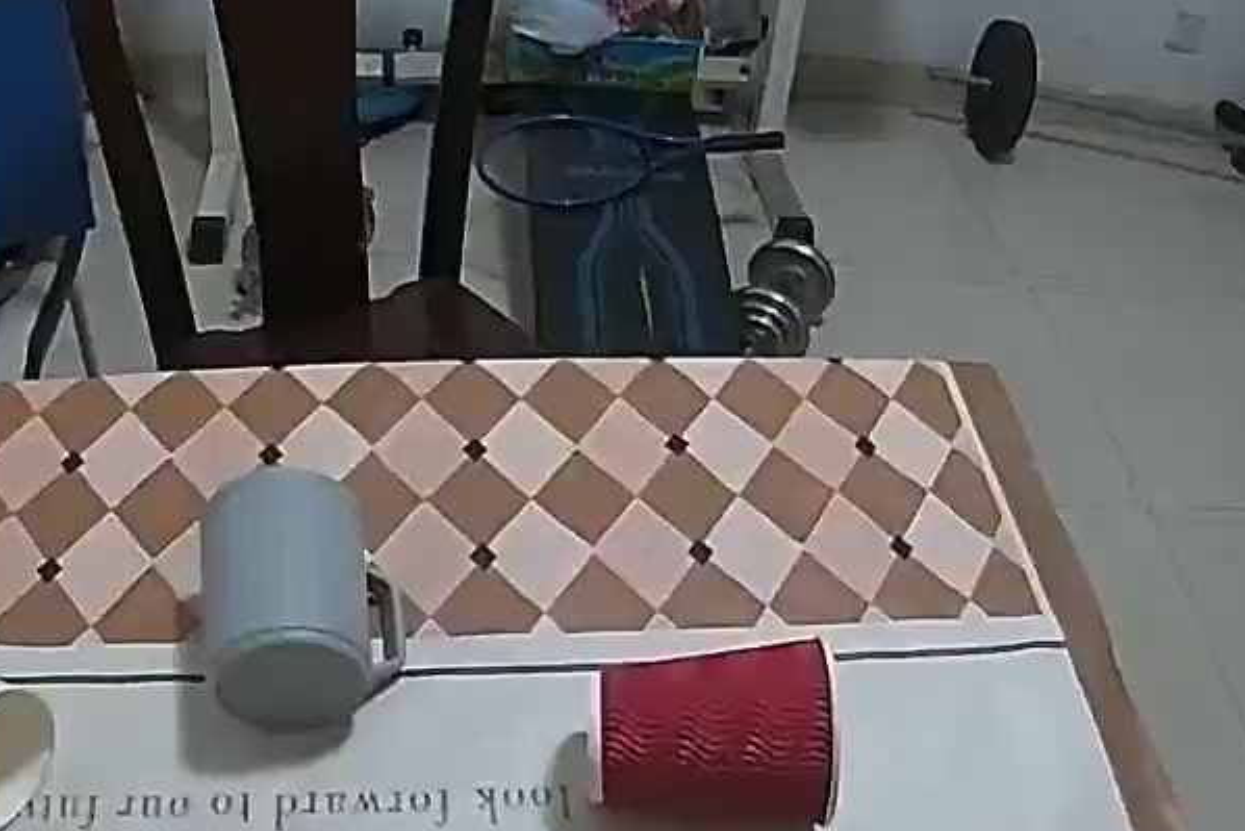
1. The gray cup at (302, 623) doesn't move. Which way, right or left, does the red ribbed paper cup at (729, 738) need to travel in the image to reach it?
Left
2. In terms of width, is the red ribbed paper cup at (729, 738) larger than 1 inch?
Yes
